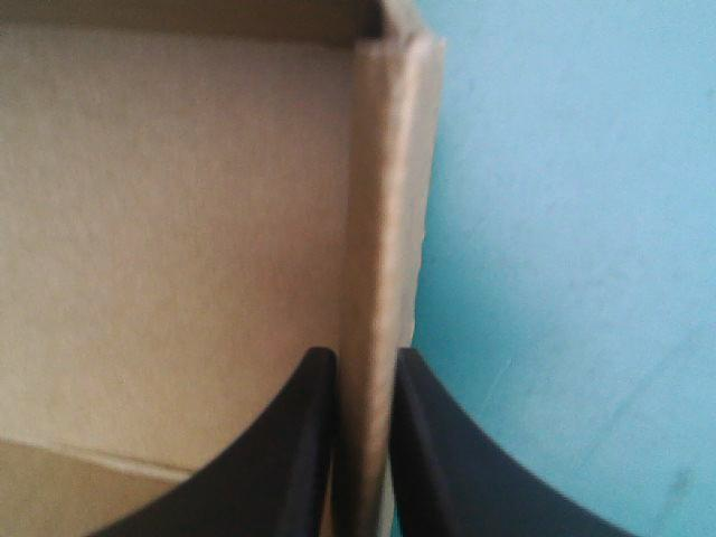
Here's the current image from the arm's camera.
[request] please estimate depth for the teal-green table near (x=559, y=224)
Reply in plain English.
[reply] The camera is 200 millimeters from the teal-green table near (x=559, y=224).
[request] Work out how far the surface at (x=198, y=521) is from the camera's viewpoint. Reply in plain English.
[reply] It's about 60 millimeters away.
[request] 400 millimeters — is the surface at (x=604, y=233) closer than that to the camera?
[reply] yep
